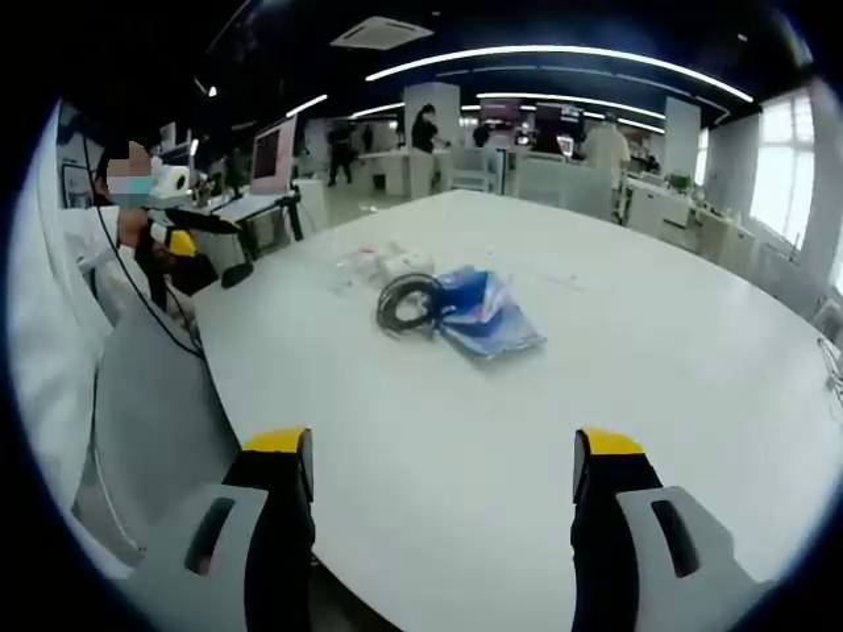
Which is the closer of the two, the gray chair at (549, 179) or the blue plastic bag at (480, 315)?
blue plastic bag
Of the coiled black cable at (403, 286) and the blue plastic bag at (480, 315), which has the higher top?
blue plastic bag
